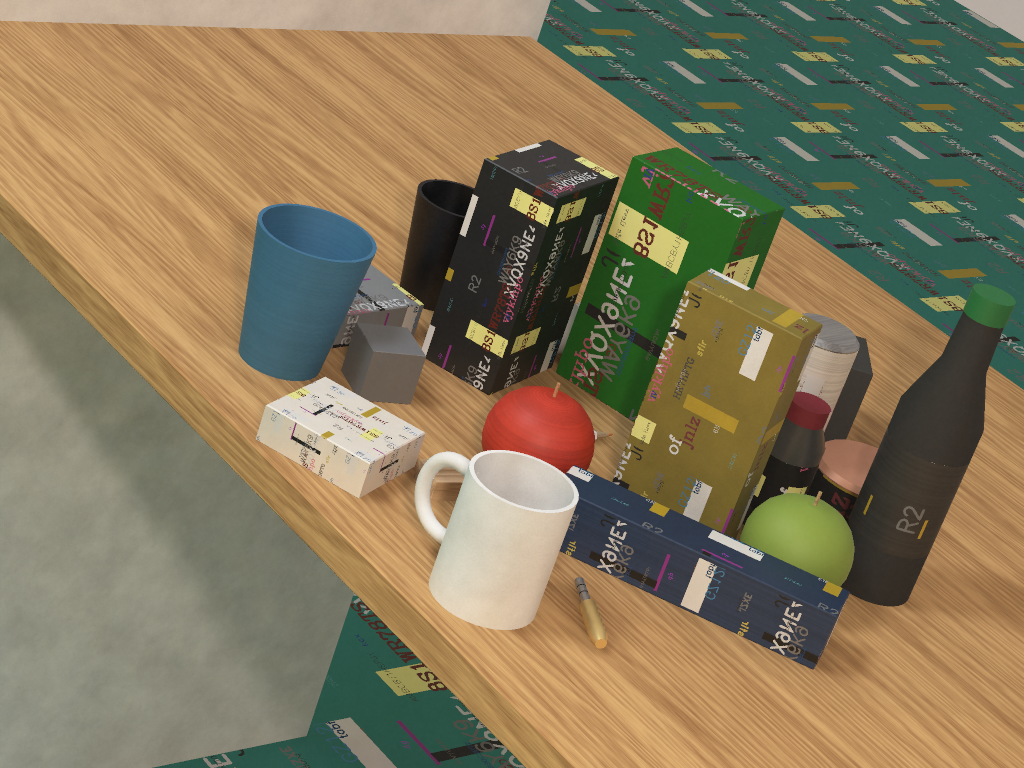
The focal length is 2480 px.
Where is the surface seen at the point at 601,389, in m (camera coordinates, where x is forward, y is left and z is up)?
(1.857, -0.067, -0.004)

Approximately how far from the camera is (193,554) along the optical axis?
2679 mm

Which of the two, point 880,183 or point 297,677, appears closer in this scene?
point 297,677

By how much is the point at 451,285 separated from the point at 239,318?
15.5cm

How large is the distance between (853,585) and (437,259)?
0.412m

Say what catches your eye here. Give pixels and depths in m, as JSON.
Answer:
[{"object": "block", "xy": [383, 363], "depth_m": 1.732}, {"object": "cup", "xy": [300, 288], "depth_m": 1.692}]

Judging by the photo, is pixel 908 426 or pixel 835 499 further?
pixel 835 499

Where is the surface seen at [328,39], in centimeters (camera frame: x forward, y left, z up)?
(237.6, 17.6, 33.0)

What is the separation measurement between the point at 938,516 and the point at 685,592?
19.5cm

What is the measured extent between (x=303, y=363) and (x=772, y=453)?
33.3 centimetres

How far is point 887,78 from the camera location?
20.192 feet

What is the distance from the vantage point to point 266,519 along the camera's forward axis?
8.927ft

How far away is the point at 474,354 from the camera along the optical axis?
180.8 cm

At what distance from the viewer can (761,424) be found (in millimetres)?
1651

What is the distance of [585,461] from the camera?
5.492ft

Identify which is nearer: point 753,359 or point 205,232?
point 753,359

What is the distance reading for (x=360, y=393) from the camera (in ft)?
5.703

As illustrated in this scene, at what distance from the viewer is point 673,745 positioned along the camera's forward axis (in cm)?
147.7
